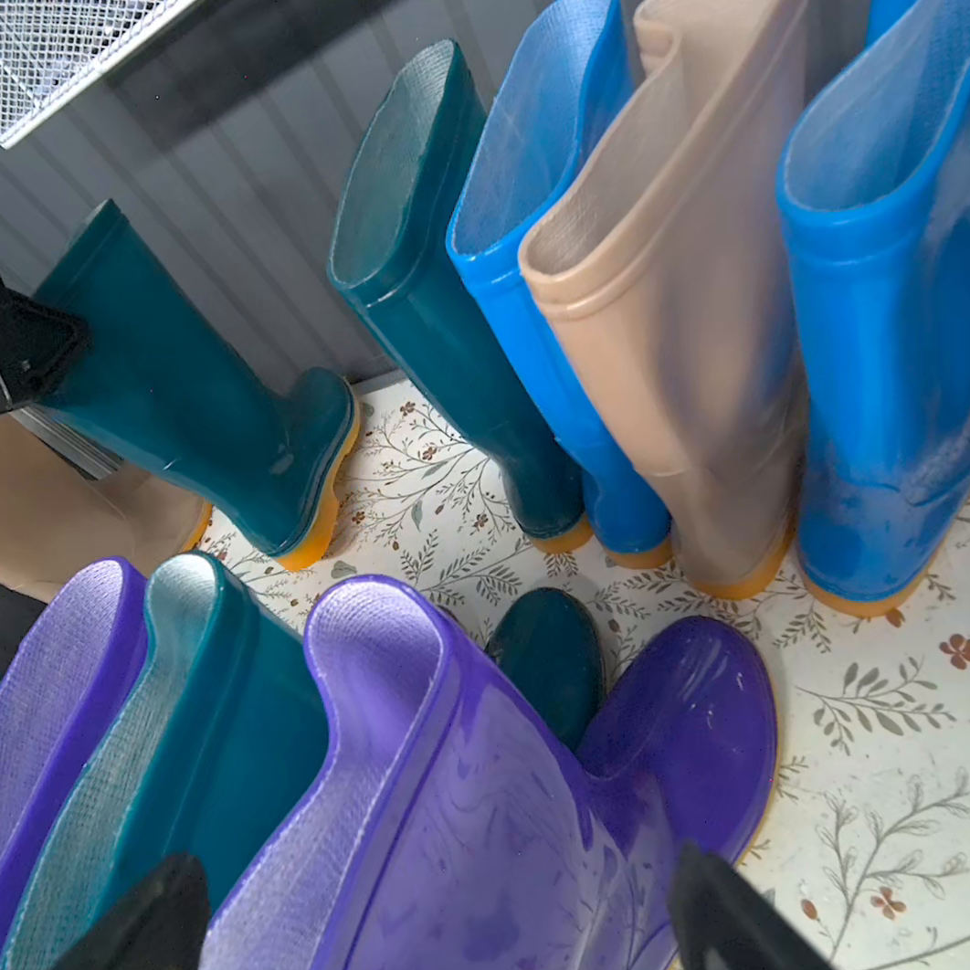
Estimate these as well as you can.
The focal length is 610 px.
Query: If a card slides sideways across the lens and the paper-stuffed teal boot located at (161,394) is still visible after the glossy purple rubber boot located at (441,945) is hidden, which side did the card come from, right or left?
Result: right
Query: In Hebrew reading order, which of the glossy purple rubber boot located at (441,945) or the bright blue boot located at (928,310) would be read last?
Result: the glossy purple rubber boot
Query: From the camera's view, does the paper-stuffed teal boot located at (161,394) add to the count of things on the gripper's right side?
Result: no
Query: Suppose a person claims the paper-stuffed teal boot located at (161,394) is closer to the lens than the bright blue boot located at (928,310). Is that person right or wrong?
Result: wrong
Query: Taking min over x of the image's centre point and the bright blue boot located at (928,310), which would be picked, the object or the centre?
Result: the centre
